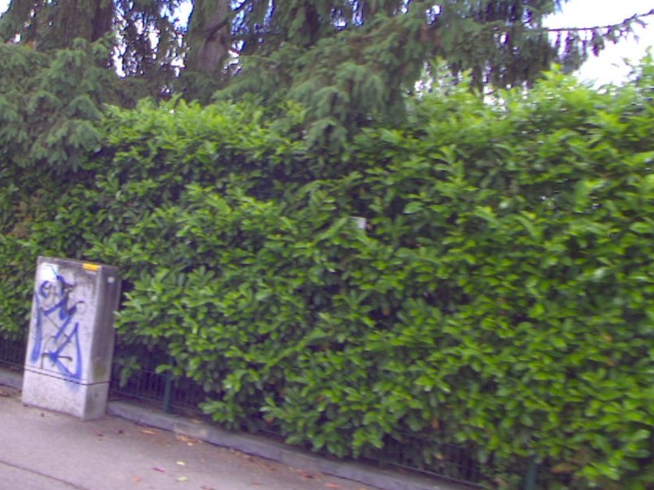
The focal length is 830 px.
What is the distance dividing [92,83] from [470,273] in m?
3.19

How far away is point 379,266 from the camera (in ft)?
18.2

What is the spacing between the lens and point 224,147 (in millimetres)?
6046

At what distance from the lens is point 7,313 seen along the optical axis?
21.4 ft

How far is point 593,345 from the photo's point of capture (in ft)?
16.8

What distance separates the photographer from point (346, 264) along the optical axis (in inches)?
221

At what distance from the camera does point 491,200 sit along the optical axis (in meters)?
5.43

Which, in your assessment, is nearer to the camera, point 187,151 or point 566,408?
point 566,408

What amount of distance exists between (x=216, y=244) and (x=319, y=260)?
0.80 metres

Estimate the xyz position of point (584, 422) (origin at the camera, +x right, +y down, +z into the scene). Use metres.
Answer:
(1.40, 0.97, 5.13)

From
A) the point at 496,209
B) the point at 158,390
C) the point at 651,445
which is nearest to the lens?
the point at 651,445

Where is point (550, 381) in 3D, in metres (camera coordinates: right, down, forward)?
(1.21, 0.74, 5.08)

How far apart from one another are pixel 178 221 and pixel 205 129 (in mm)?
694

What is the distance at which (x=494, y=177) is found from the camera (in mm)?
5433

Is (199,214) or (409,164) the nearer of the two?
(409,164)

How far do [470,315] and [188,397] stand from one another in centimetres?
250

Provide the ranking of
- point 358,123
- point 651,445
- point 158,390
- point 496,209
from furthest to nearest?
1. point 158,390
2. point 358,123
3. point 496,209
4. point 651,445

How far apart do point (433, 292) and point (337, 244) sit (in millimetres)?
673

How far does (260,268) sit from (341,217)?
64 cm

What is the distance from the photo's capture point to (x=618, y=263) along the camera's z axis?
16.7ft

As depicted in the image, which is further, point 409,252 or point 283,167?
point 283,167

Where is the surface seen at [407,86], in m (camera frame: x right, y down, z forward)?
(0.50, -1.00, 5.70)

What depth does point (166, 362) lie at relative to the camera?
6.44 m
